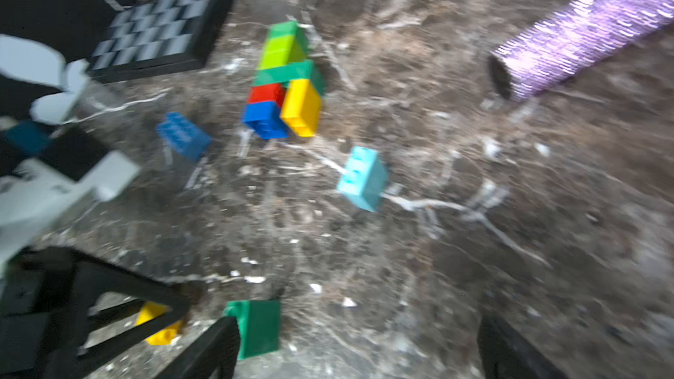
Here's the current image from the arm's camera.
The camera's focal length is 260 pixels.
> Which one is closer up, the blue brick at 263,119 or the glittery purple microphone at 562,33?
the glittery purple microphone
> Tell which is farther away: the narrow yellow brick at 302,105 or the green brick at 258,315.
the narrow yellow brick
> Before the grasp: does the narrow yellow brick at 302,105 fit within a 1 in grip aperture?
no
